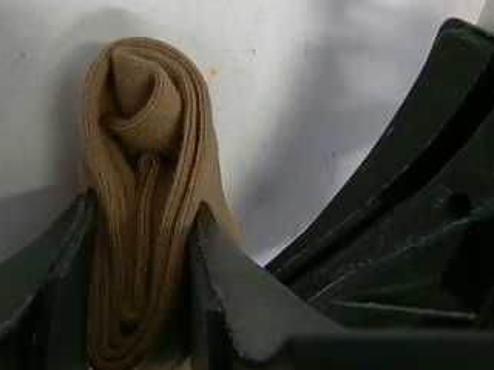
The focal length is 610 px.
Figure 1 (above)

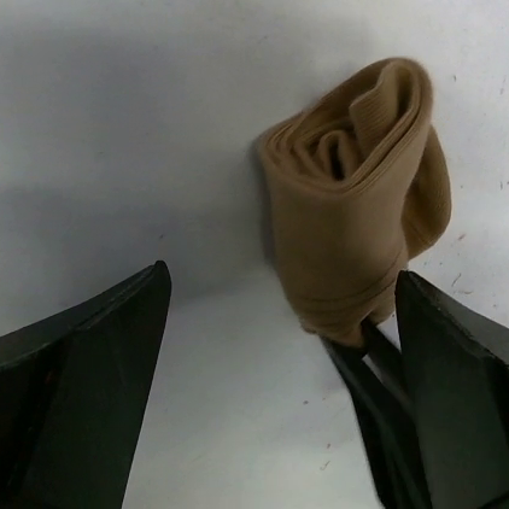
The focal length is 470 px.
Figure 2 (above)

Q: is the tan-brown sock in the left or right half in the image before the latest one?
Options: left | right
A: left
